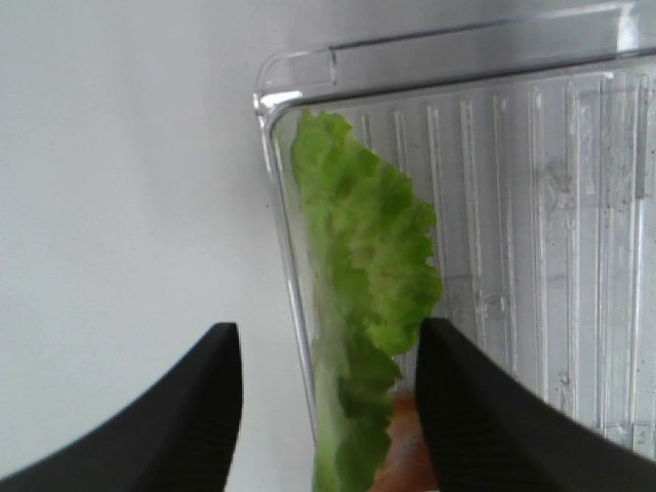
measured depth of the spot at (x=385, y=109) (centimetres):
17.0
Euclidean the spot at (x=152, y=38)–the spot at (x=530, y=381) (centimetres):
18.5
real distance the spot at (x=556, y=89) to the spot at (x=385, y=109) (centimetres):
5.5
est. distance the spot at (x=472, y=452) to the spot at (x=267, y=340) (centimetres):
12.2
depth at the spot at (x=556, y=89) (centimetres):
16.7
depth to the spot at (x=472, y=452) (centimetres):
8.4
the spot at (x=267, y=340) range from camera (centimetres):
19.6
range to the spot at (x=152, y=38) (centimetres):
16.6
